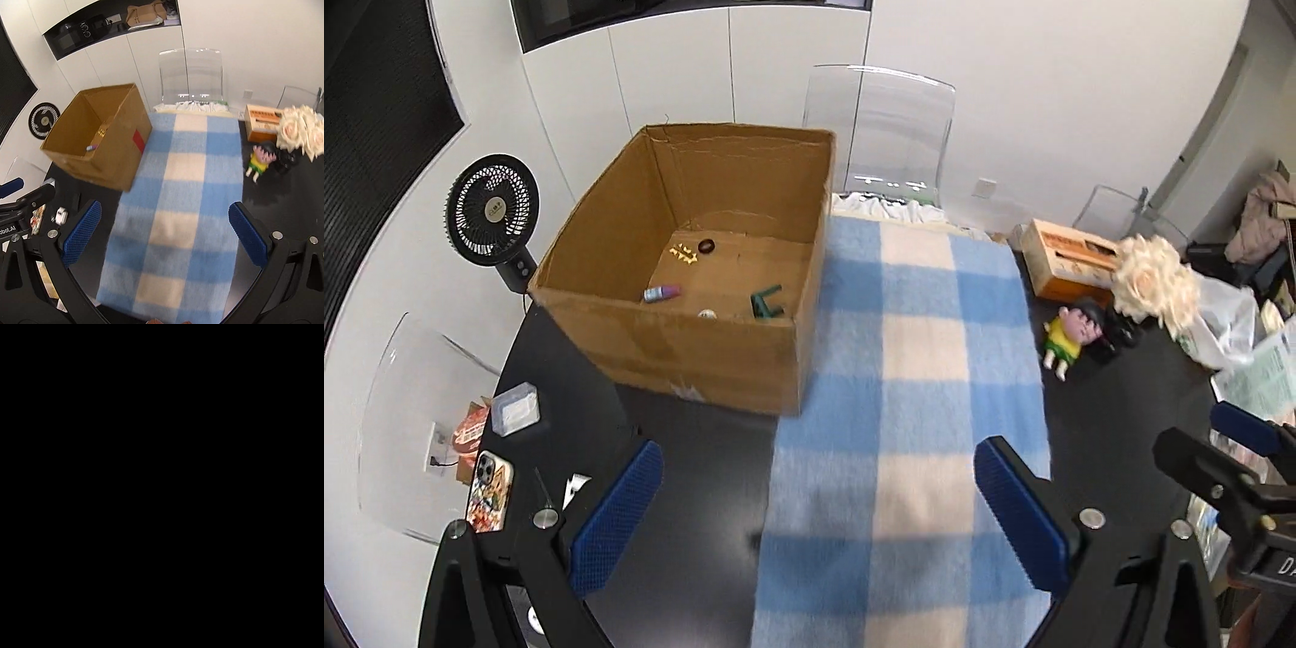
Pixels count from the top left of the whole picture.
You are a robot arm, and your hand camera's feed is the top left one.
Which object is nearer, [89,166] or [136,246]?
[89,166]

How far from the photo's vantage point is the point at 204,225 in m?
0.403

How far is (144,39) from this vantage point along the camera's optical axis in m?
0.892

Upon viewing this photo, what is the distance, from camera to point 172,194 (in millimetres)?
470

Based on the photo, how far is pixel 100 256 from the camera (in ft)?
1.320

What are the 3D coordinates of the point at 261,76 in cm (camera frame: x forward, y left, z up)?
(94.7, -84.0, 71.7)

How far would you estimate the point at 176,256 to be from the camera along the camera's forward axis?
1.223 ft

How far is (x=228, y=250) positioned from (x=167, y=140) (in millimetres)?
431

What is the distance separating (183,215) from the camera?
431 mm

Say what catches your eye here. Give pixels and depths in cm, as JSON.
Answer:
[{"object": "blue-and-cream checked cloth", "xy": [181, 199], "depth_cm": 45.5}, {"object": "open cardboard box", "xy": [116, 155], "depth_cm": 39.6}, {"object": "cartoon figurine", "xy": [260, 161], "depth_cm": 41.0}]

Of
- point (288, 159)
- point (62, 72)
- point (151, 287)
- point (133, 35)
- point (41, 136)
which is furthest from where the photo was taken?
point (62, 72)

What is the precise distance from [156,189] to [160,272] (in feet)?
0.865

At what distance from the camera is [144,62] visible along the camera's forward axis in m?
1.080

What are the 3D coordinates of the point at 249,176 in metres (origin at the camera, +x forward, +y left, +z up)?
(0.446, -0.285, -0.050)

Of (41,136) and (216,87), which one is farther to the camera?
(216,87)

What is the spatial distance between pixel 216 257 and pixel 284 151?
382 mm

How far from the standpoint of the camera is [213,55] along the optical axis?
788 millimetres

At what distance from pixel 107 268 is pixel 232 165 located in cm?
53.1
